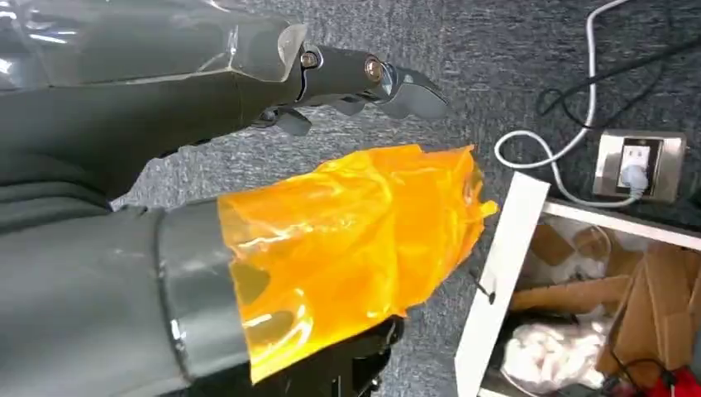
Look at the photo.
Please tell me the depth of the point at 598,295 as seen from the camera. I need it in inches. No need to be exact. 22 inches or so.
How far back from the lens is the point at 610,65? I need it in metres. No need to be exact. The camera is 0.58 metres from the point at 610,65.
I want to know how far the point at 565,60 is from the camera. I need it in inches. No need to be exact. It's about 24 inches away.
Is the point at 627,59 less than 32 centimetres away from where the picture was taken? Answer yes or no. No
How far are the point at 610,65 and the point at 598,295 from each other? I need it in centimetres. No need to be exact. Estimated: 38 centimetres.
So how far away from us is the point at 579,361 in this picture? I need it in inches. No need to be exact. The camera is 22 inches from the point at 579,361.
